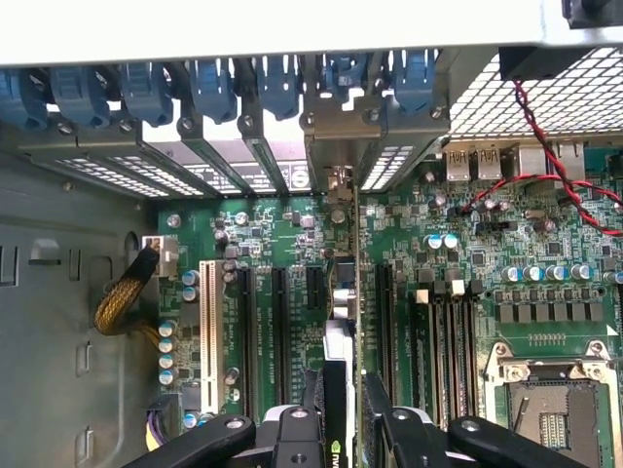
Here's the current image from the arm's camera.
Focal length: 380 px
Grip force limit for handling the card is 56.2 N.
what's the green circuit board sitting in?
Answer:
a metal computer case
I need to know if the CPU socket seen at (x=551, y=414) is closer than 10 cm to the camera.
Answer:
no
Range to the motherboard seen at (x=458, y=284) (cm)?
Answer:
21.0 cm
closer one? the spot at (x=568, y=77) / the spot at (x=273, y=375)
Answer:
the spot at (x=568, y=77)
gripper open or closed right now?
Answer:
closed on the card
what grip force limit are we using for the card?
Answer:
The grip force limit is 56.2 N.
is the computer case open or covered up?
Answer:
open
